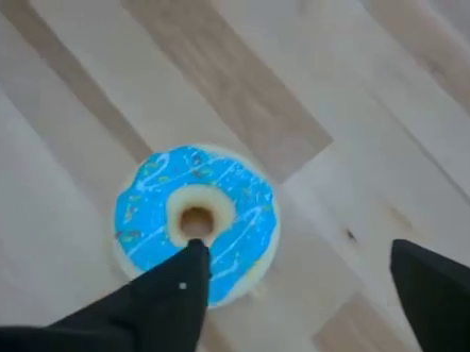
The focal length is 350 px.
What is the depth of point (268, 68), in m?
0.220
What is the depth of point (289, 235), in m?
0.194
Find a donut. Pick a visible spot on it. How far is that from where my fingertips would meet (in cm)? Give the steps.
Where the fingertips would meet: pixel (302, 252), depth ≈ 10.9 cm
Donut: pixel (196, 180), depth ≈ 16.8 cm
Ahead = object depth - fingertip depth = 16.8 - 10.9 = 5.9 cm
Right of the fingertips ≈ -4.6 cm
Down from the fingertips ≈ -2.5 cm
Distance = √(ahead² + right² + down²) = √(5.9² + (-4.6)² + (-2.5)²) = 7.9 cm
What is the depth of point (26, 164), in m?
0.185
